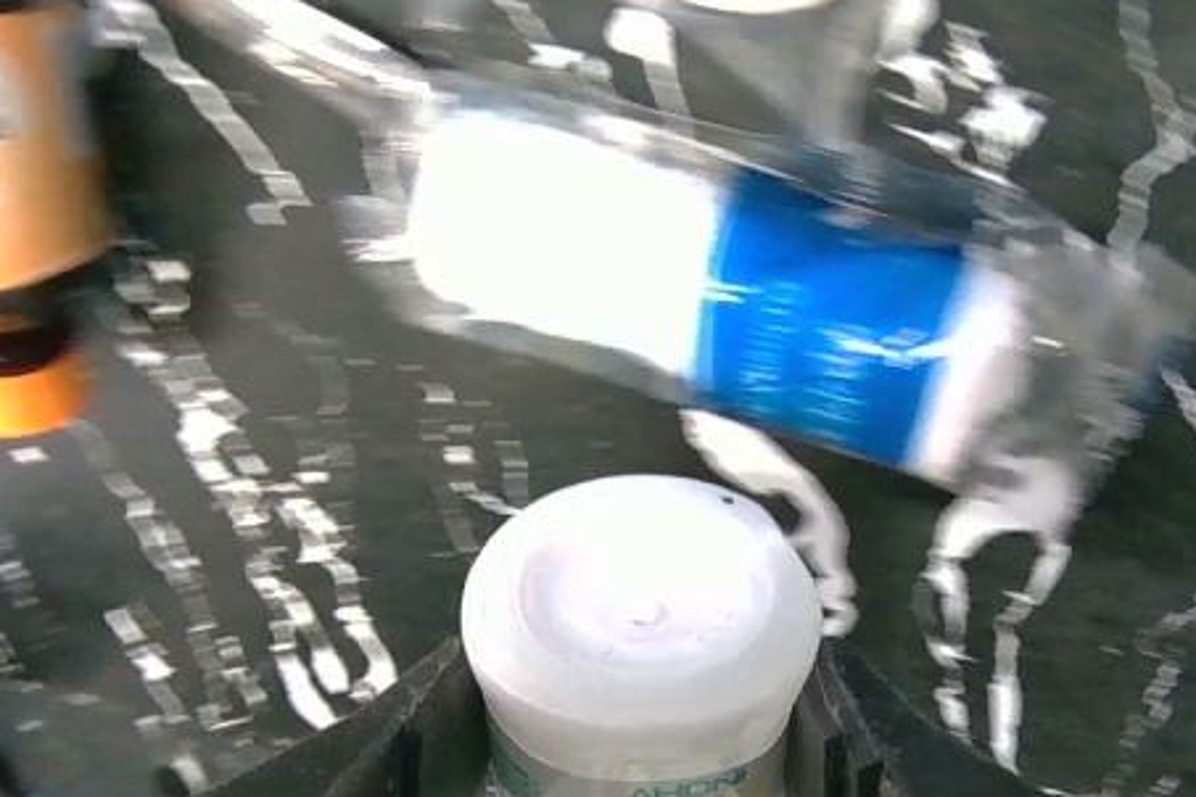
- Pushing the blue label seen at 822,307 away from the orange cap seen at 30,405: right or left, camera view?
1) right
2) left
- 1) right
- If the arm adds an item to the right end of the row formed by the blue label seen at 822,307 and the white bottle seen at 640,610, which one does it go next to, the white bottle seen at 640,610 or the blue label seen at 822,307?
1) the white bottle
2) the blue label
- 2) the blue label
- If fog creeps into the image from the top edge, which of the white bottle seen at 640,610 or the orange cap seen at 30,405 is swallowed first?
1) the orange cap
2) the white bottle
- 1) the orange cap
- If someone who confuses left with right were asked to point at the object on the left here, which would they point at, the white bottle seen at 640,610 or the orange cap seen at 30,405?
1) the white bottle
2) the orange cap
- 1) the white bottle
